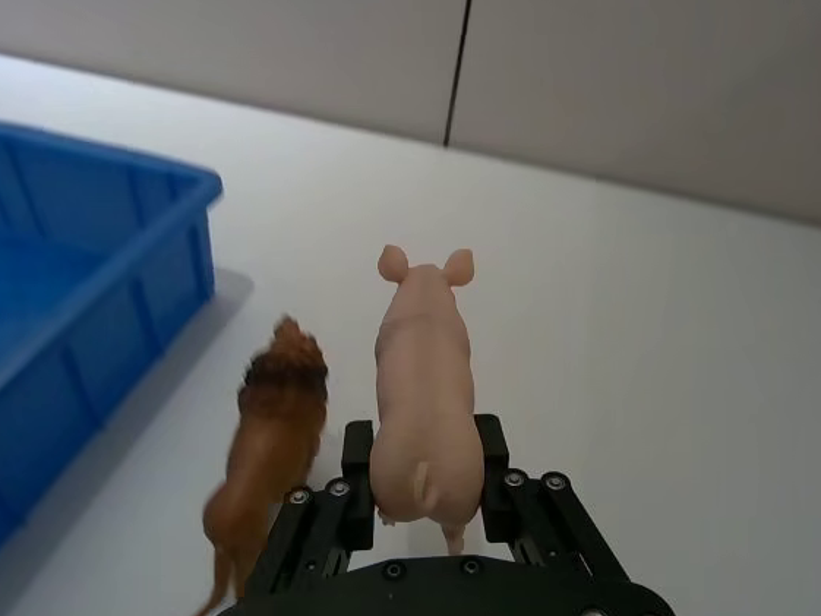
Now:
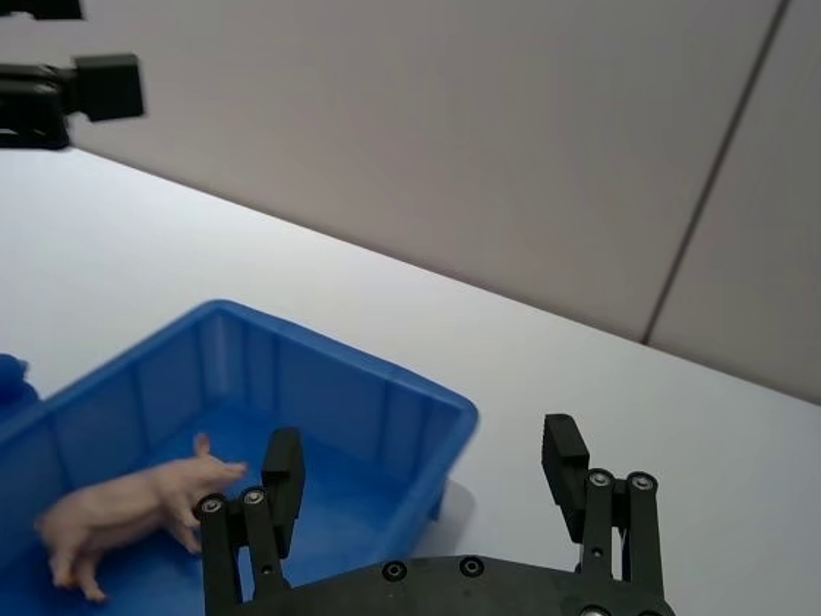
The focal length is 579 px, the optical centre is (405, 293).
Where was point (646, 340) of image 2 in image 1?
[446, 142]
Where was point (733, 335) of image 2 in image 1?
[518, 126]
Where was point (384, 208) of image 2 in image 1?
[167, 39]
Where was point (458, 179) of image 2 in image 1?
out of view
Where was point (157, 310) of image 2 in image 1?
out of view
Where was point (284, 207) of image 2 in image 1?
[62, 53]
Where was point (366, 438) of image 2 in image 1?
[130, 237]
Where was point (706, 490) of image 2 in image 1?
[478, 252]
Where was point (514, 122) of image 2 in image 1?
out of view
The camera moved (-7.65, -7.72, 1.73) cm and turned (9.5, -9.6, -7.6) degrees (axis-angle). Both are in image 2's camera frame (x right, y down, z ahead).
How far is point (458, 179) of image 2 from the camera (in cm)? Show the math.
In image 1: out of view, so can't triangulate
Depth ≈ 51.0 cm
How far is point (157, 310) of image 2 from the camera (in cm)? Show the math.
In image 1: out of view, so can't triangulate
Depth ≈ 45.8 cm
